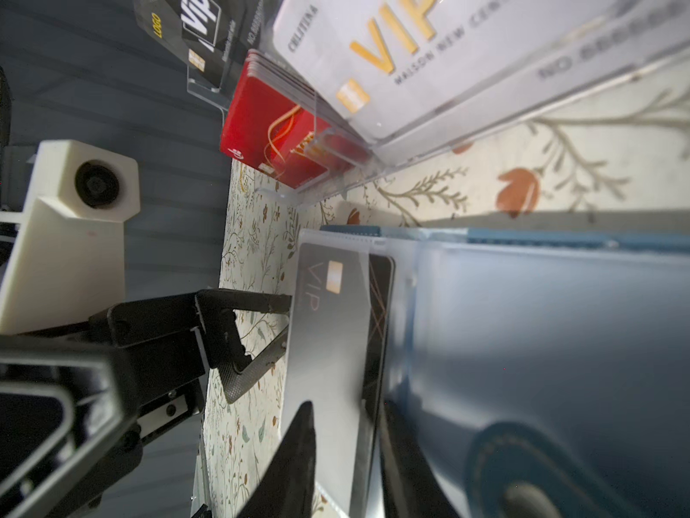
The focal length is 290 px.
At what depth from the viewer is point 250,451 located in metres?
0.264

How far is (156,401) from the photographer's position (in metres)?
0.159

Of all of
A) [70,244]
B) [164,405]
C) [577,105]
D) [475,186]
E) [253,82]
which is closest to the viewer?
[577,105]

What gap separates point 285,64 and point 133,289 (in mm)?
573

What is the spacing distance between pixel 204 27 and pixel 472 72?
0.129 m

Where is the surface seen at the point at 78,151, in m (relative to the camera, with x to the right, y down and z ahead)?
(-0.117, -0.044, 0.129)

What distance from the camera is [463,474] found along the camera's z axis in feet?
0.239

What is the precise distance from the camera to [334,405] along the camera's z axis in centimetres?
11.3

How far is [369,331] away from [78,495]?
4.67 inches

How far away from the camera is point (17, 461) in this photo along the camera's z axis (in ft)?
0.220

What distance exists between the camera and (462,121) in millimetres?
79

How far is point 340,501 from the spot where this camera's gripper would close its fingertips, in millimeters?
36

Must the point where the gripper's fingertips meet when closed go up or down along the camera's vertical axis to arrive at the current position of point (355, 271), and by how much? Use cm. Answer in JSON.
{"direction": "up", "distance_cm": 4.4}

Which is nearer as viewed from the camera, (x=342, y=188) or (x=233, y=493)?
(x=342, y=188)

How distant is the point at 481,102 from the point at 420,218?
0.123 ft

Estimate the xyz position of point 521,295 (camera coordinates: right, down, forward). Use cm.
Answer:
(4.0, 0.8, 6.6)

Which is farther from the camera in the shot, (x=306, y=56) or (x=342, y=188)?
(x=342, y=188)

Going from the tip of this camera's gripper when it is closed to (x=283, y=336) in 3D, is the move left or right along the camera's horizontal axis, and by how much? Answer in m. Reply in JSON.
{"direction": "left", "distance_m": 0.034}

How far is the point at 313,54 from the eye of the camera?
85 millimetres

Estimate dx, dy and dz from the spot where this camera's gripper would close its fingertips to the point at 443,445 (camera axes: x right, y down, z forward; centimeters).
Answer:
(2.6, -0.2, -1.7)

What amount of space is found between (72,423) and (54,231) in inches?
4.16

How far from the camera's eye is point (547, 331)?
6.1 cm

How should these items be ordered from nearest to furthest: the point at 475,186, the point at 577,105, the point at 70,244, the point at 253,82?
1. the point at 577,105
2. the point at 475,186
3. the point at 253,82
4. the point at 70,244

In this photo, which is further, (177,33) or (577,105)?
(177,33)

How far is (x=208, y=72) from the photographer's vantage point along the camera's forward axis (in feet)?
0.525

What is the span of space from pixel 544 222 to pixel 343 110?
0.069 m

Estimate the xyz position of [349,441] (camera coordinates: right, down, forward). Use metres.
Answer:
(0.002, 0.061, 0.106)
